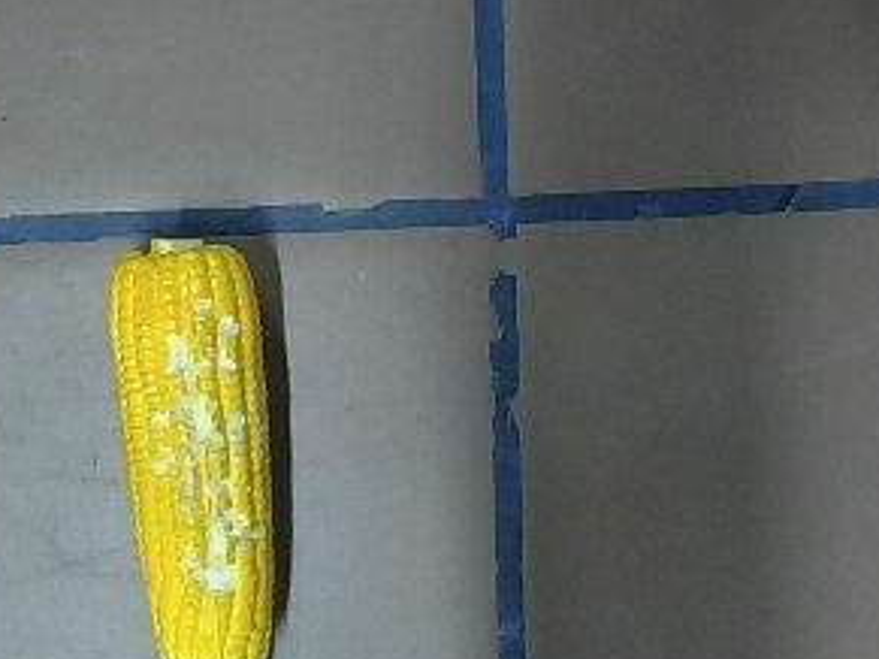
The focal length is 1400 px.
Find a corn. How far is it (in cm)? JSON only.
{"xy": [185, 340], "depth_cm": 45.4}
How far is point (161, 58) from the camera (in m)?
0.487
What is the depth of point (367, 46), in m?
0.484
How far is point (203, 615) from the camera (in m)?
0.474
